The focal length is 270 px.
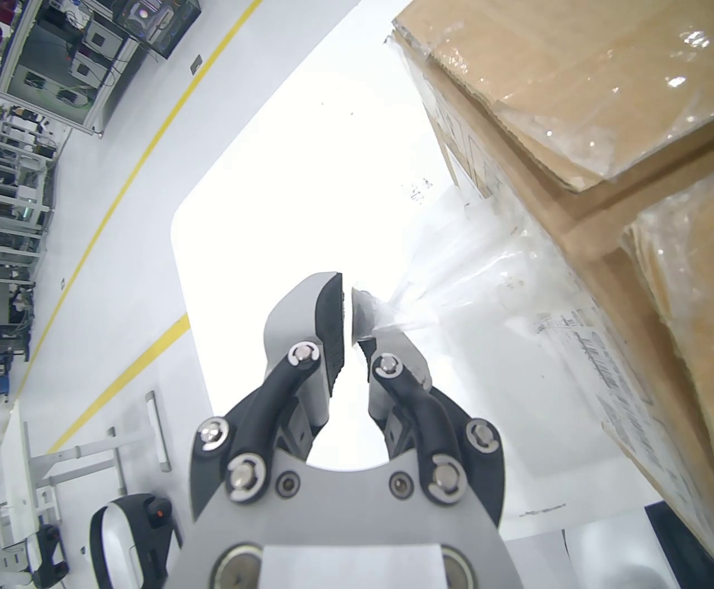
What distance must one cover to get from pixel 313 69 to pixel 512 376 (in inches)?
17.26

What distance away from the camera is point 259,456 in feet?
0.20

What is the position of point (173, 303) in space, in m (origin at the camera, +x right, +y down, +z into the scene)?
(-1.045, 0.034, 1.566)

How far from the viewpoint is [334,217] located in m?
0.32

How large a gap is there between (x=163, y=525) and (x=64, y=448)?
2074 millimetres

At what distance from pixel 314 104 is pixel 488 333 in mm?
352

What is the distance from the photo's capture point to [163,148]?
181.3 centimetres

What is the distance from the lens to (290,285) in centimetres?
34.4

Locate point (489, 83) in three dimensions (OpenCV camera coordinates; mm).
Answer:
(49, -73, 86)

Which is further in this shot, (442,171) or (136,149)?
(136,149)

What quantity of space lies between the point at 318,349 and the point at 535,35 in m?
0.13

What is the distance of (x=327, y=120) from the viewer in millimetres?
333

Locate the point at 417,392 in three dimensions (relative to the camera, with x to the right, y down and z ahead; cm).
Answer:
(2.2, 2.9, 8.1)

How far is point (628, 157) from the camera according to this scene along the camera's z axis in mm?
68

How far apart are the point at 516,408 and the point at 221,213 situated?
461 mm

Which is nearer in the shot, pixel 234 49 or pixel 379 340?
pixel 379 340

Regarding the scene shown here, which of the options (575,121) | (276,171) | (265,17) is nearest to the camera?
(575,121)

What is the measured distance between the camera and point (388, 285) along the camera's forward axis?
27.6 cm

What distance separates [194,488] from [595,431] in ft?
0.86

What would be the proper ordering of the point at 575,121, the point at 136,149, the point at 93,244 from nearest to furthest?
the point at 575,121 < the point at 136,149 < the point at 93,244

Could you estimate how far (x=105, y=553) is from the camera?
1.16m

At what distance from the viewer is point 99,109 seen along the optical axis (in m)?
2.33

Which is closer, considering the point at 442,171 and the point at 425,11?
the point at 425,11
